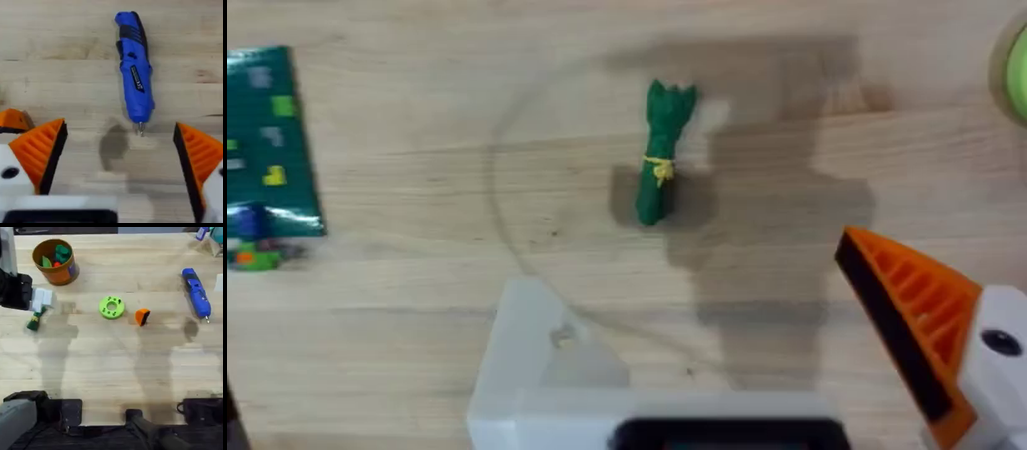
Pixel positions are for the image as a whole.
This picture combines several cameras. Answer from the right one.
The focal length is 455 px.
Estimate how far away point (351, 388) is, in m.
0.444
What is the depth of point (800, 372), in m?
0.363
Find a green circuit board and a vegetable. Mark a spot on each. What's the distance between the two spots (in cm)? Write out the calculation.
Green circuit board: pixel (276, 143), depth ≈ 39.2 cm
Vegetable: pixel (662, 153), depth ≈ 32.2 cm
Difference in the image plane ≈ 32.8 cm
Depth difference = 39.2 - 32.2 = 7.0 cm
Total distance = sqrt(difference in the image plane^2 + depth difference^2) = sqrt(32.8^2 + 7.0^2) = 33.5 cm
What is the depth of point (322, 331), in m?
0.434
